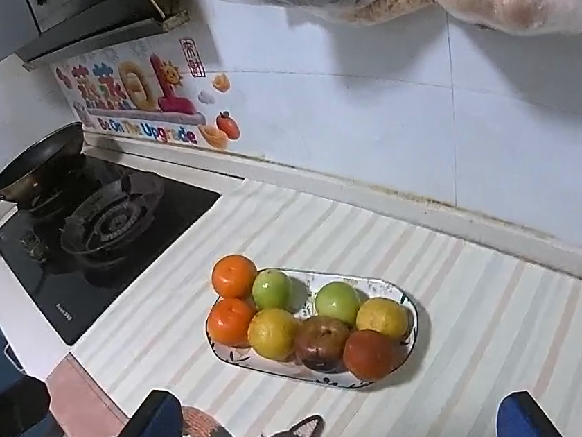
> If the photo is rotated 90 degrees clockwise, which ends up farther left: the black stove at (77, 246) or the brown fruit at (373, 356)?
The brown fruit.
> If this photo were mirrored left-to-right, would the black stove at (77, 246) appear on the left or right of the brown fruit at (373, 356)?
Right.
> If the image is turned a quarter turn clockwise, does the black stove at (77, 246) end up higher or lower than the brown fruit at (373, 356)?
Higher.
